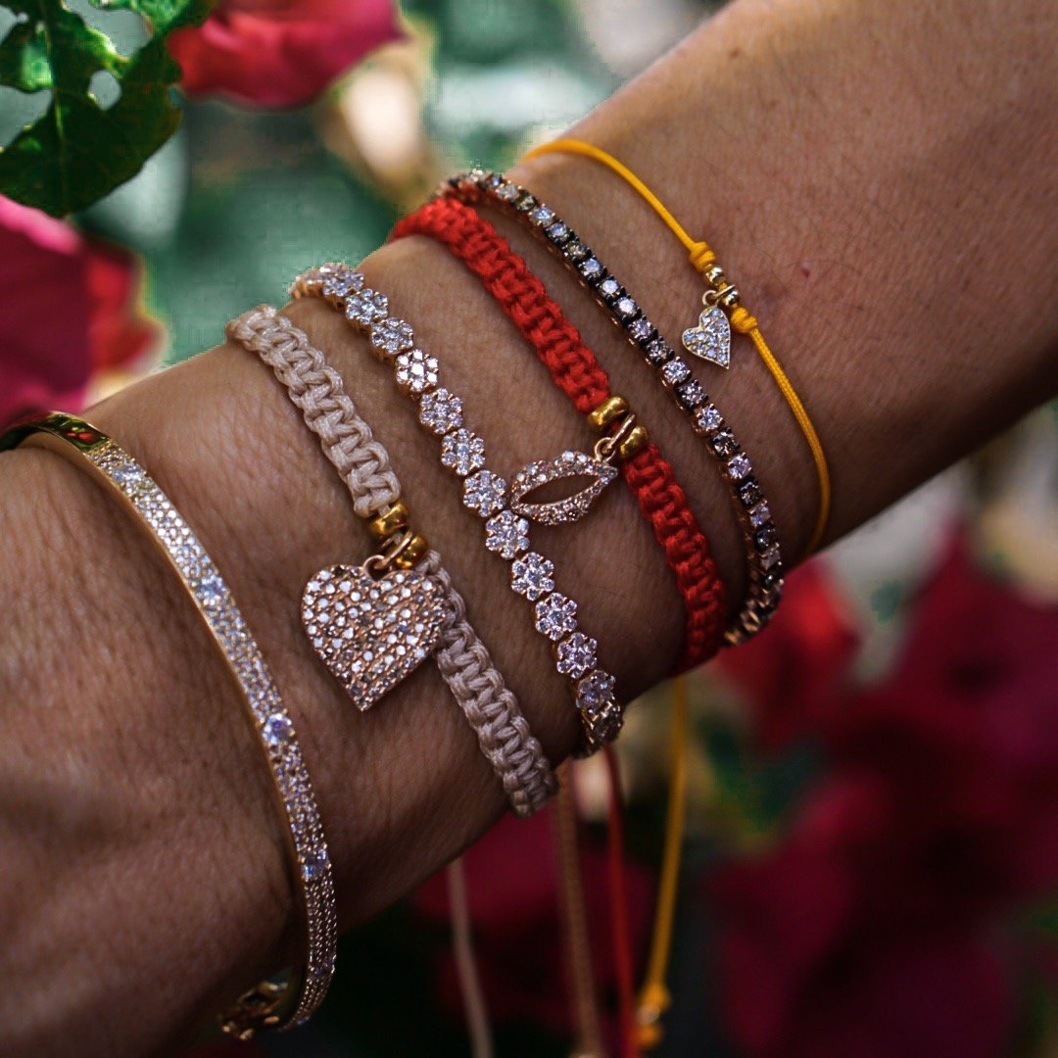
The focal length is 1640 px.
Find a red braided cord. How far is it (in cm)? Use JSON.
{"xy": [584, 399], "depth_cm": 16.3}
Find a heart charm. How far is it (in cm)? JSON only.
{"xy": [372, 625], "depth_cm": 15.4}
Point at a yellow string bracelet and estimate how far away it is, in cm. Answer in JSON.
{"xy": [727, 302], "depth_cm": 16.7}
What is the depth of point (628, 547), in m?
0.165
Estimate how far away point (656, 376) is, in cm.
16.8
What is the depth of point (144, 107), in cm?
16.1
